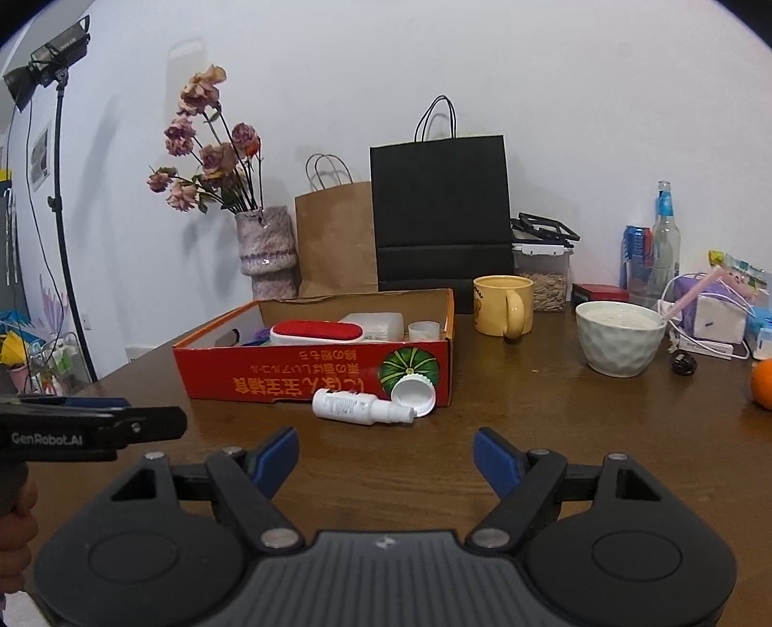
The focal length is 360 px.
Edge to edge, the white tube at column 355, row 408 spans 2.8 cm.
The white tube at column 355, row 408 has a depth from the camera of 32.1 cm.
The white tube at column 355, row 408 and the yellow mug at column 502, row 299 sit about 28.7 cm from each other.
